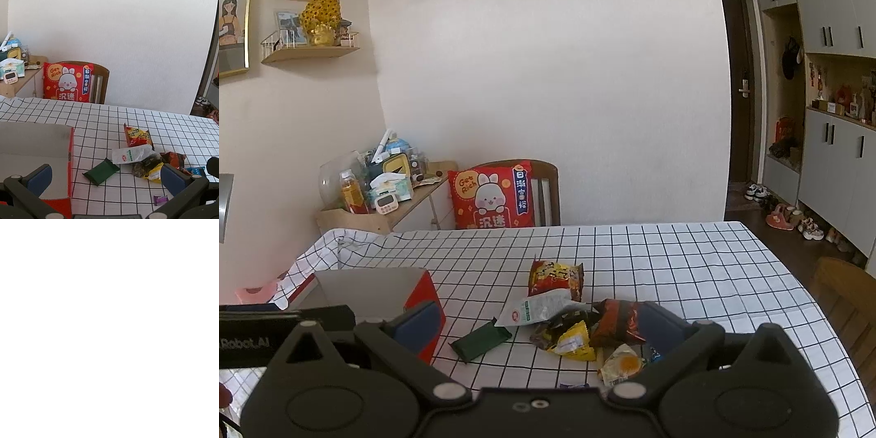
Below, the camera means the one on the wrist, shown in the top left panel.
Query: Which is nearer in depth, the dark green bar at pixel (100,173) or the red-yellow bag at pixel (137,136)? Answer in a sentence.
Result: Checking the dark green bar at pixel (100,173) against the red-yellow bag at pixel (137,136), the one with less depth is the dark green bar.
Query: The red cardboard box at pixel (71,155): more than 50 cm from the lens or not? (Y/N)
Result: N
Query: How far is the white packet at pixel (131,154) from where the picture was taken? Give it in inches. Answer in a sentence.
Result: The camera is separated from the white packet at pixel (131,154) by 18.1 in.
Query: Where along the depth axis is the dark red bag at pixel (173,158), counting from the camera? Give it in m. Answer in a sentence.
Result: From the viewpoint of this photo, the dark red bag at pixel (173,158) is 0.450 m away.
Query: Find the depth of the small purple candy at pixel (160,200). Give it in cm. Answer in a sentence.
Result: In camera coordinates, the small purple candy at pixel (160,200) has a depth of 37.2 cm.
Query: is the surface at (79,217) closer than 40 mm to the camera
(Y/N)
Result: N
